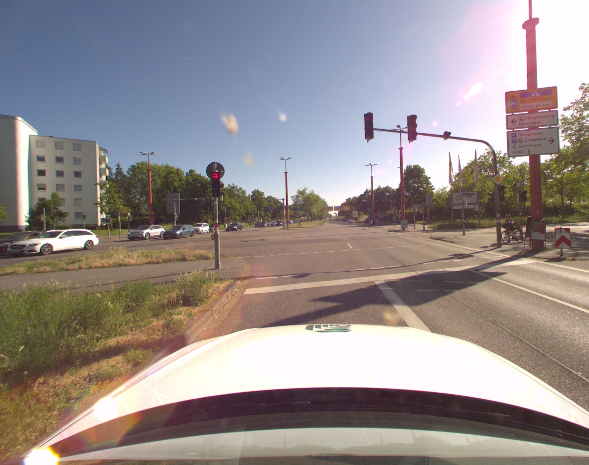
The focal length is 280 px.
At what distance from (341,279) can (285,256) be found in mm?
5260

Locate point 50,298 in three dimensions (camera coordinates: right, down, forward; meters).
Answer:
(-3.66, 0.98, 4.74)

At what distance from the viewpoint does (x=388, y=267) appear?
27.9 ft

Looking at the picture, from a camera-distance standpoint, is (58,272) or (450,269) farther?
(58,272)

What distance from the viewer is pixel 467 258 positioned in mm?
9696

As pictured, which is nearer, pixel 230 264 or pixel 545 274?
pixel 545 274

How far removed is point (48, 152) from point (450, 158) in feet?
240

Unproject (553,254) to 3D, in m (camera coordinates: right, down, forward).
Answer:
(10.09, 0.85, 9.82)

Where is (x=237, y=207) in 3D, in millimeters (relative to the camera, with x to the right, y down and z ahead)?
(-15555, -7111, 81209)

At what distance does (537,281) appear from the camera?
600cm

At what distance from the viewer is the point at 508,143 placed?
1101cm

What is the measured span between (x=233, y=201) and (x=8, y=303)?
79.4 metres

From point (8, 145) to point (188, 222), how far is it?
3154 centimetres

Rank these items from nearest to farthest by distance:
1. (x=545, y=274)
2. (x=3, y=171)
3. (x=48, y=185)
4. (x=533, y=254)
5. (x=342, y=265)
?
(x=545, y=274)
(x=342, y=265)
(x=533, y=254)
(x=3, y=171)
(x=48, y=185)

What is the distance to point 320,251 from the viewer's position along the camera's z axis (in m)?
13.7

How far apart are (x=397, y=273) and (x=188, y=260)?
28.2 feet

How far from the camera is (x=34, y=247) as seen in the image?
1812 cm

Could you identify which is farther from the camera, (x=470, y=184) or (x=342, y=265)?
(x=470, y=184)

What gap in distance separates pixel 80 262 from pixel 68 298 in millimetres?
8356

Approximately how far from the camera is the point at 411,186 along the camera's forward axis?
6705 centimetres

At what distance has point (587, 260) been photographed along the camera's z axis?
846 centimetres

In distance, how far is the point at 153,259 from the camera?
12046mm

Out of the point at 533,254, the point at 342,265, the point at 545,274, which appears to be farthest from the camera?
the point at 533,254
